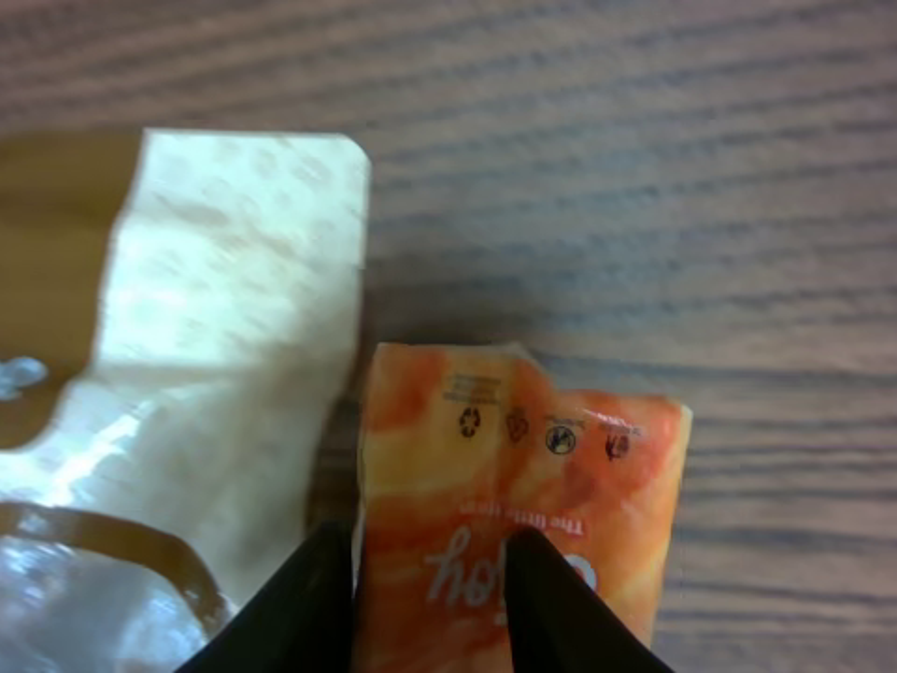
<question>The beige pouch remains still. In the picture, must the small orange packet travel down or up to get to it?
A. down
B. up</question>
<answer>B.</answer>
<question>Keeping the small orange packet where it is, which way must the beige pouch be moved to reach it, right or left?
A. left
B. right</question>
<answer>B.</answer>
